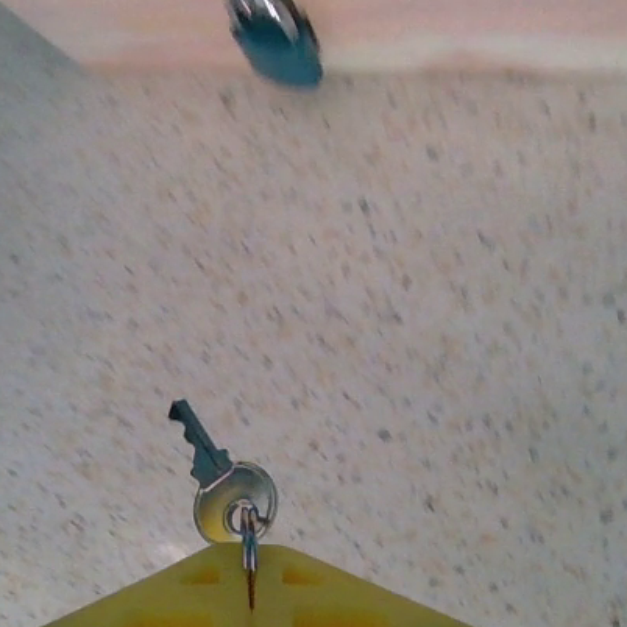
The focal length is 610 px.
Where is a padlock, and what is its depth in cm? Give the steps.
Position in the image: (270, 22)
Edge pixels: (238, 45), (306, 14)
Size in pixels = √((306 − 238)² + (45 − 14)²) = 75 px
Actual size ≈ 2.2 cm
Depth = focal length × actual size / size in pixels = 610 × 2.2 / 75 = 17.9 cm
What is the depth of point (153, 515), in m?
0.22
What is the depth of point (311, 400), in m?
0.20
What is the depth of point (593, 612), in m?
0.16
